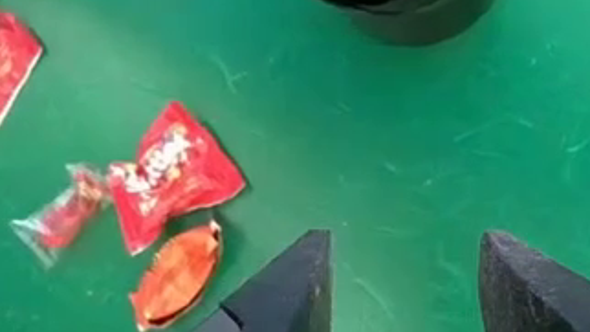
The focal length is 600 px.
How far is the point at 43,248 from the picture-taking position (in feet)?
1.339

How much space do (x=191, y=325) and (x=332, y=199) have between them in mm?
113

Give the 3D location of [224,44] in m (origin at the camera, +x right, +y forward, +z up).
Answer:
(-0.046, 0.409, 0.081)

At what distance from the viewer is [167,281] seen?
1.183 feet

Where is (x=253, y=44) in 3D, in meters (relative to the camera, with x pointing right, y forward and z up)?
(-0.026, 0.403, 0.080)

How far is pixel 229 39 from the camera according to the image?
1.342ft

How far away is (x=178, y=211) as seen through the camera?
1.224 ft

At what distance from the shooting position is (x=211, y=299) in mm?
367

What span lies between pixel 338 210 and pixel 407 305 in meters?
0.069

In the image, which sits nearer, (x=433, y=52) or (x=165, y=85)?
(x=433, y=52)

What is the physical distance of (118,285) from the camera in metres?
0.389

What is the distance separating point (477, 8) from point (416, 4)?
2.71 inches

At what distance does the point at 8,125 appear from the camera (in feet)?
1.466

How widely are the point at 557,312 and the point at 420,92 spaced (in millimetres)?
298

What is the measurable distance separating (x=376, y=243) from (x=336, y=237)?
0.024 meters

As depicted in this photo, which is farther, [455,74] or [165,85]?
[165,85]

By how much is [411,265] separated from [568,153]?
10.9cm

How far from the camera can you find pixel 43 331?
397mm

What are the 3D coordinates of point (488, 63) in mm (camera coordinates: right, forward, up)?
(117, 349, 62)

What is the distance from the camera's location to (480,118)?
343mm

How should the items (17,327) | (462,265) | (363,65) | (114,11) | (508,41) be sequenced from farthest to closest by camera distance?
(114,11) > (17,327) > (363,65) > (508,41) > (462,265)

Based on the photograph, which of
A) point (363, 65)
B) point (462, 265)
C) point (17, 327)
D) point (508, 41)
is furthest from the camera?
point (17, 327)

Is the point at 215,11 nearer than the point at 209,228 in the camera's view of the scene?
No
